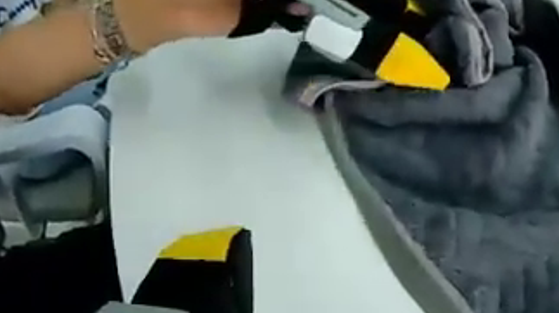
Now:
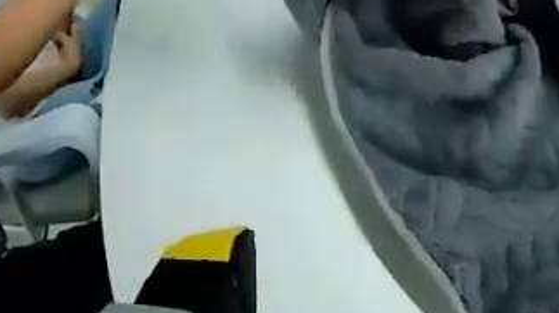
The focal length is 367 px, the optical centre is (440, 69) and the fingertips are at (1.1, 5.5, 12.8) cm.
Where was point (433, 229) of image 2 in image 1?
[454, 257]
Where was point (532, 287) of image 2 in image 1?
[547, 307]
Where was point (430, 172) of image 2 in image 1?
[449, 202]
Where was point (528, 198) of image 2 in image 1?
[542, 219]
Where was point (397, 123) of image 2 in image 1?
[413, 148]
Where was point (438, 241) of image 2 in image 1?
[459, 268]
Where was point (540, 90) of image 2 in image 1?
[549, 112]
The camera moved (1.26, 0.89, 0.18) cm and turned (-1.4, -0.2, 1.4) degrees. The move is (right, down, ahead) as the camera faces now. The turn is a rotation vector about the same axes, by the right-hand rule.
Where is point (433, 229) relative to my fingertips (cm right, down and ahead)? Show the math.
Match in image 1: (454, 257)
Lens distortion: noticeable, but triangulation still works here
Without the rotation = (454, 257) rotated by (1.4, 0.2, -1.4) degrees = (460, 245)
Disparity in x = 460 - 433 = 27 px
Pixels from centre = 460 - 440 = 20 px
Depth = (focal length * move right - pixels from centre * move ahead) / disparity = (367 * 1.26 - 20 * 0.18) / 27 = (462.42 - 3.6) / 27 = 458.82 / 27 = 17.0 cm
Right of the camera ~ -0.4 cm
Down from the camera ~ 7.9 cm
From the fingertips = (right, down, depth) - fingertips = (-0.4, 7.9, 17.0) - (1.1, 5.5, 12.8) = (-1.5, 2.4, 4.2) cm
Between the fingers? no
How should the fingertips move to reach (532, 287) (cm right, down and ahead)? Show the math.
Match in image 1: (547, 307)
Lens distortion: too large to triangulate
Depth ~ 15.4 cm
Right of the camera ~ 4.5 cm
Down from the camera ~ 10.8 cm
From the fingertips = (right, down, depth) - fingertips = (4.5, 10.8, 15.4) - (1.1, 5.5, 12.8) = (3.4, 5.3, 2.6) cm
Between the fingers? no
